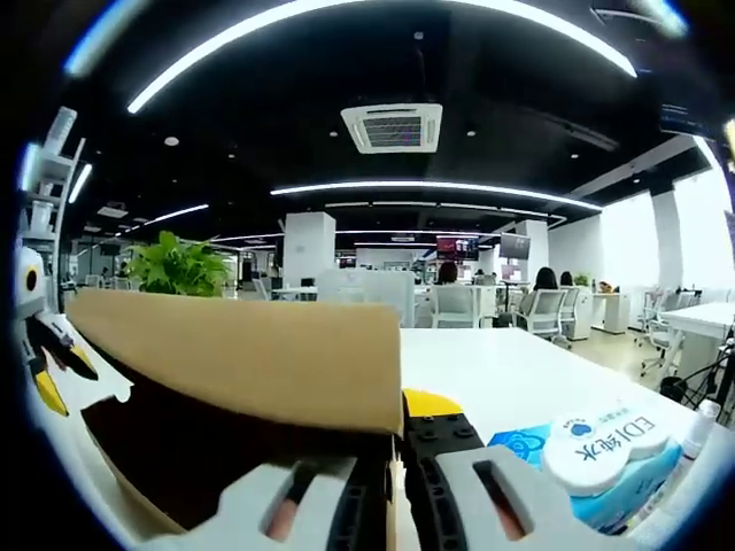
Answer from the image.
**Question:** Do you think the point at [521, 150] or the point at [543, 263] is closer to the camera?
**Answer:** point at [521, 150]

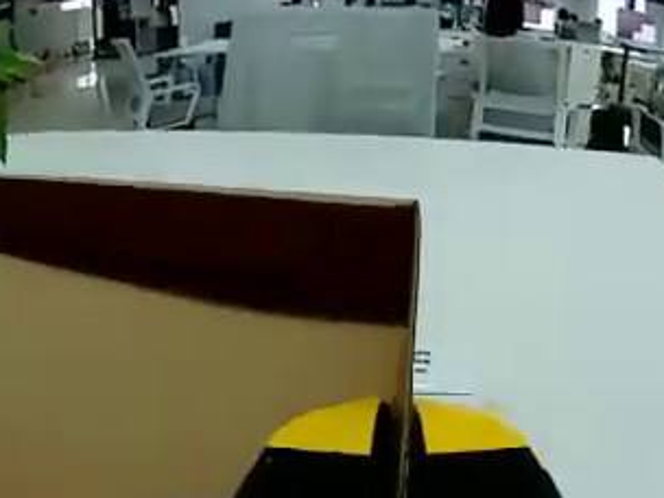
**Question:** Do you think the point at [566, 287] or the point at [656, 1] is closer to the camera?
**Answer:** point at [566, 287]

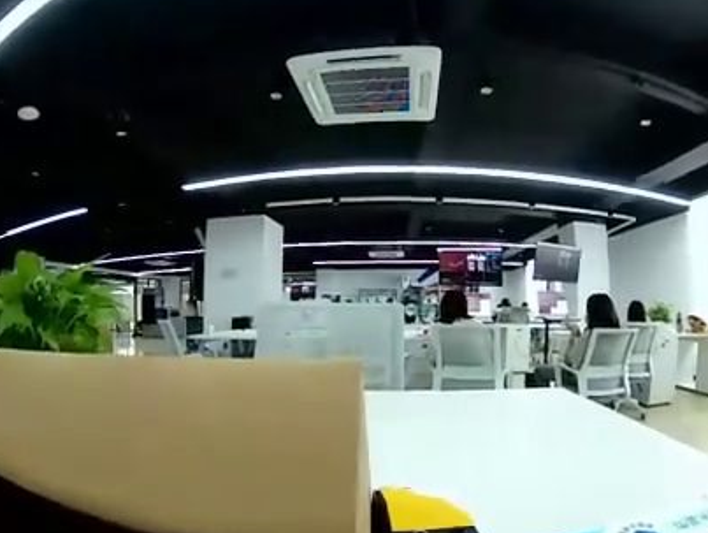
**Question:** Do you think the point at [529, 97] or the point at [487, 507] is closer to the camera?
**Answer:** point at [487, 507]

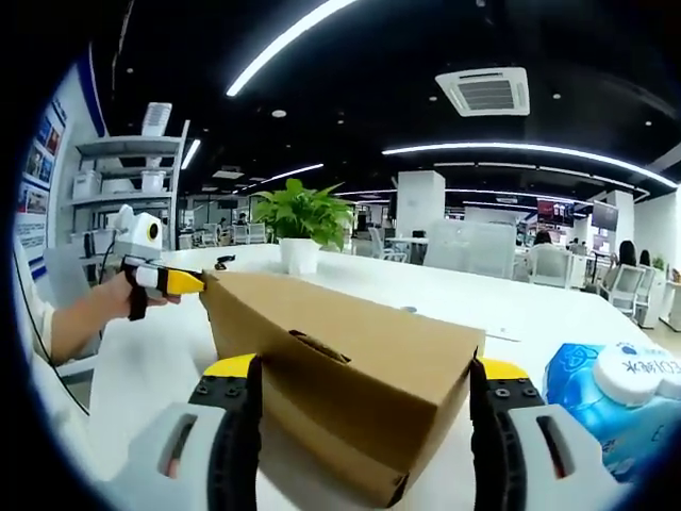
**Question:** Do you think the point at [190, 199] or the point at [287, 234] is closer to the camera?
**Answer:** point at [287, 234]

